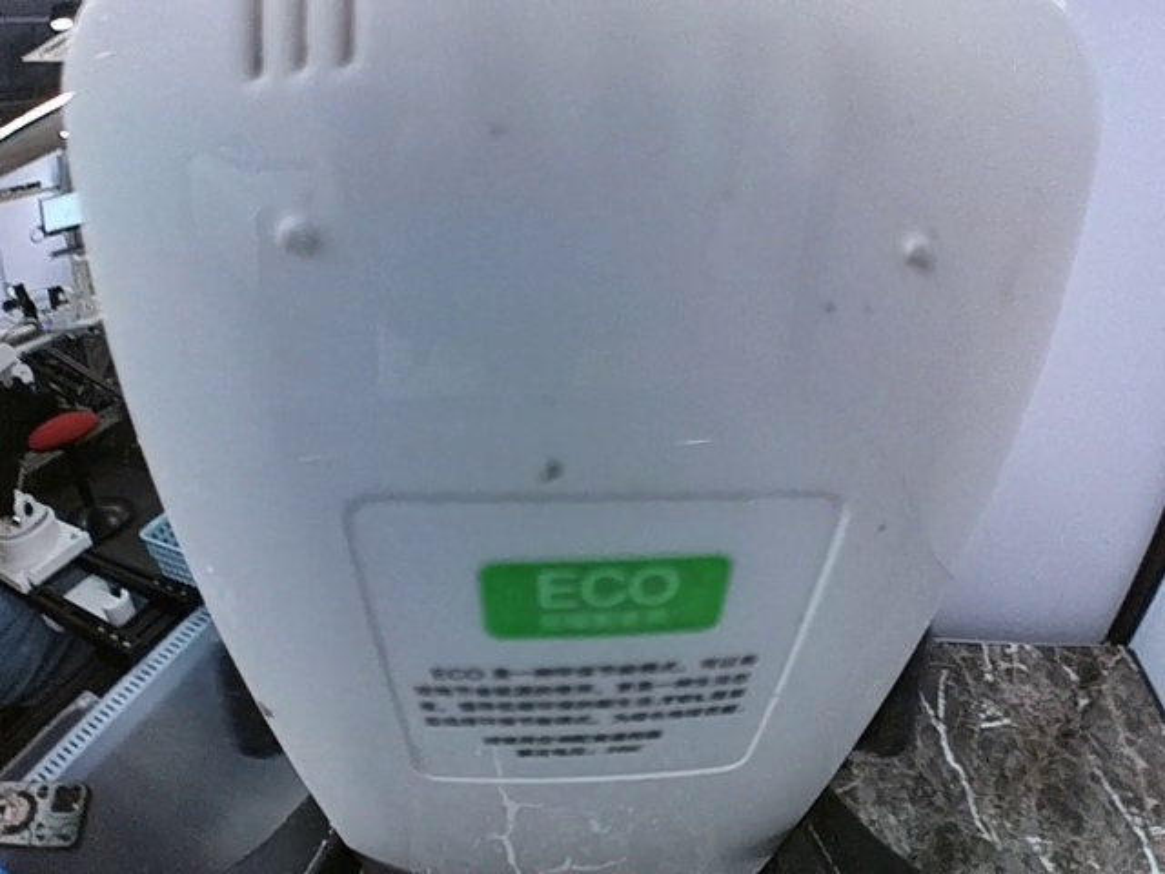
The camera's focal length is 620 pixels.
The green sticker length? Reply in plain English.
It's 0.9in long.
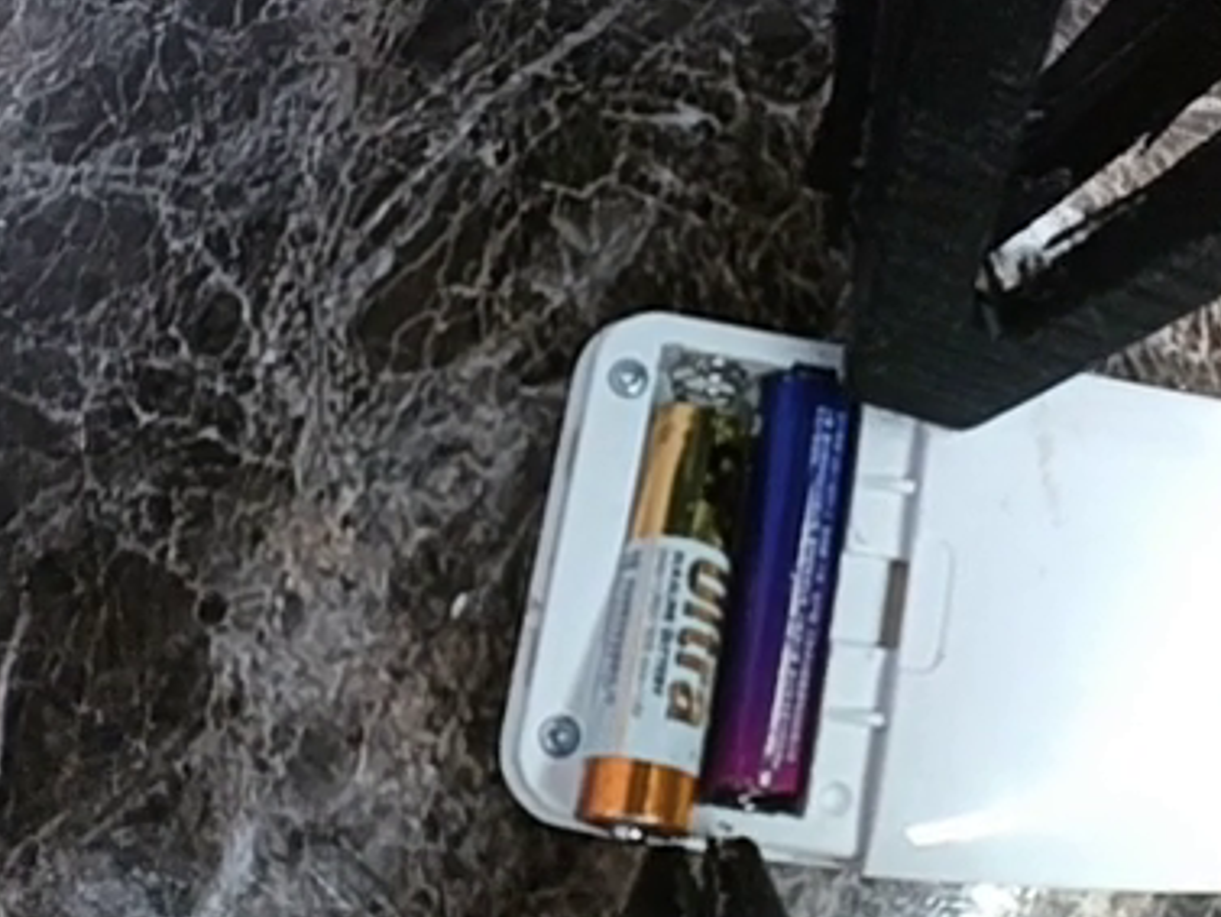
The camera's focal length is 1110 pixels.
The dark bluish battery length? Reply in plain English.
It's 1.7in long.
